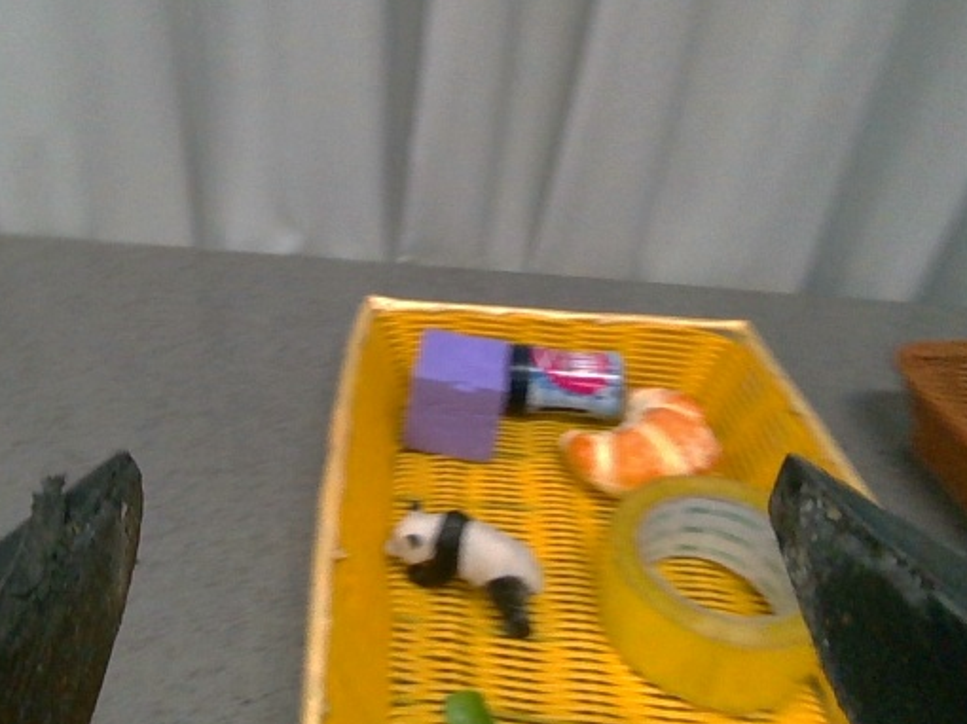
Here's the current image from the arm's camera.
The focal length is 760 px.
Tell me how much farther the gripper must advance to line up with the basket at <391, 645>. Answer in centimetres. around 17.2 centimetres
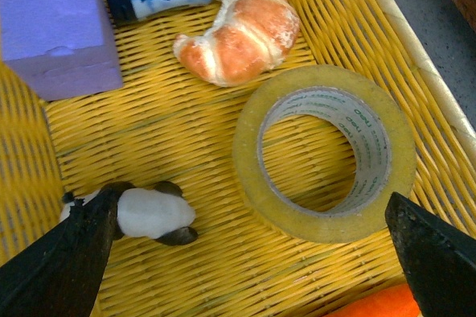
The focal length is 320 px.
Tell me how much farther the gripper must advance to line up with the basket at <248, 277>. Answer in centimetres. around 6.5 centimetres
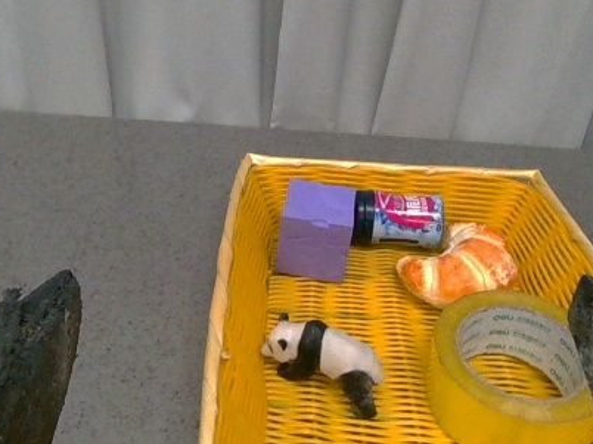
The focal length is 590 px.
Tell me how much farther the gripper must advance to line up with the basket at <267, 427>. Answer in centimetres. around 17.2 centimetres
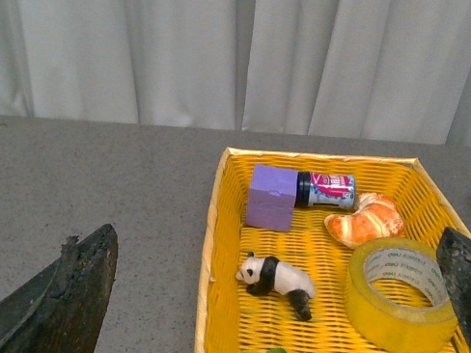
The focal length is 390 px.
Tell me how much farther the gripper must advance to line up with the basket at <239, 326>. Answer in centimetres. around 17.1 centimetres
